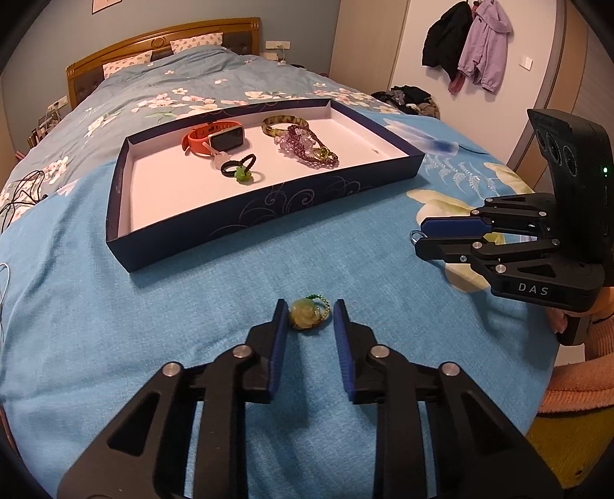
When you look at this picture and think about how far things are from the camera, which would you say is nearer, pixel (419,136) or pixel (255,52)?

pixel (419,136)

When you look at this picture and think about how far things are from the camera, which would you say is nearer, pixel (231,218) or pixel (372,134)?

pixel (231,218)

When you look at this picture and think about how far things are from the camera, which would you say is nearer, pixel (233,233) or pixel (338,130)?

pixel (233,233)

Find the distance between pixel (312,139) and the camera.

around 9.3 in

